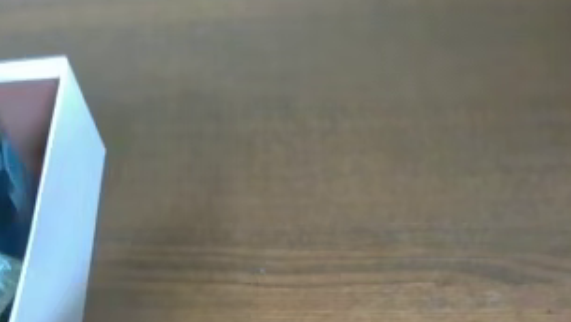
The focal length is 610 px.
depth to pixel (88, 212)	0.404 m
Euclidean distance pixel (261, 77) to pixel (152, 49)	0.104 m
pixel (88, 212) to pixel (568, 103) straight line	0.359 m
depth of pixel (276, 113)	0.477 m
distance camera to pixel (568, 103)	0.471 m
